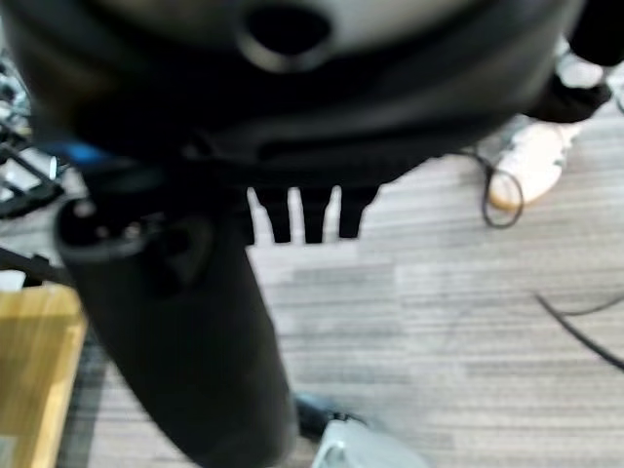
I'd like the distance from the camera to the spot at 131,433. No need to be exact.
~0.56 m.
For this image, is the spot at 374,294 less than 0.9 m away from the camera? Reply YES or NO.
YES.
